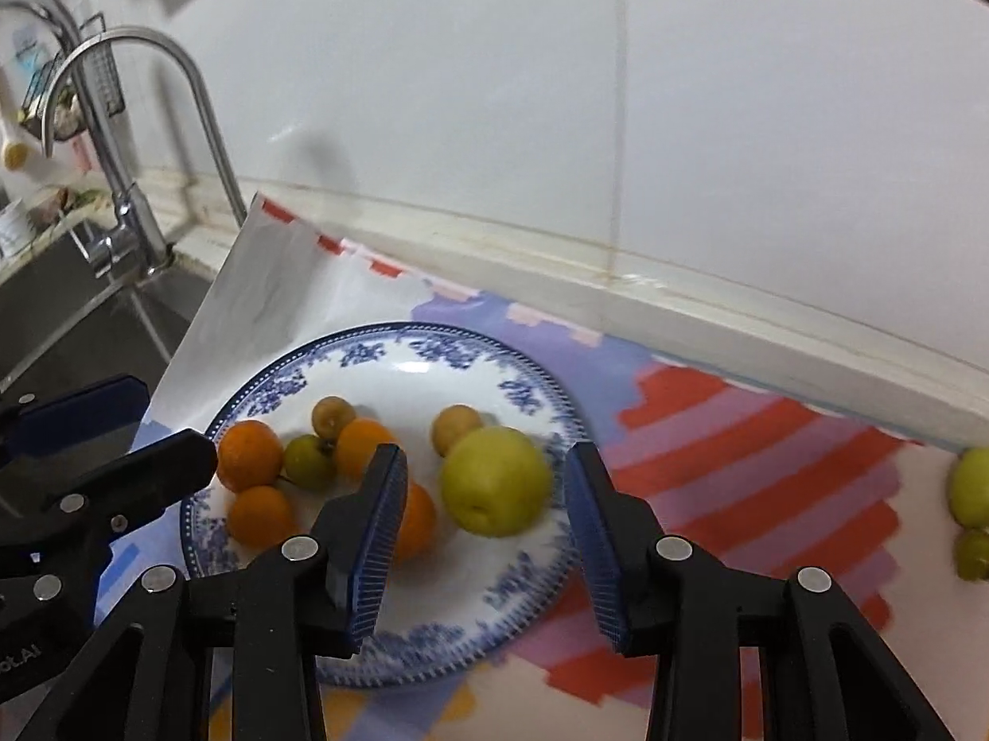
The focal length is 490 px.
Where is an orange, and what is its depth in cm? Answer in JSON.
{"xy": [259, 518], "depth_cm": 20.2}
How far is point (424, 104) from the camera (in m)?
0.281
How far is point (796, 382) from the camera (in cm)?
24.0
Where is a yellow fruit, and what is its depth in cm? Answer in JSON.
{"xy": [453, 421], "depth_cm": 23.9}
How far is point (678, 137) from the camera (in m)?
0.215
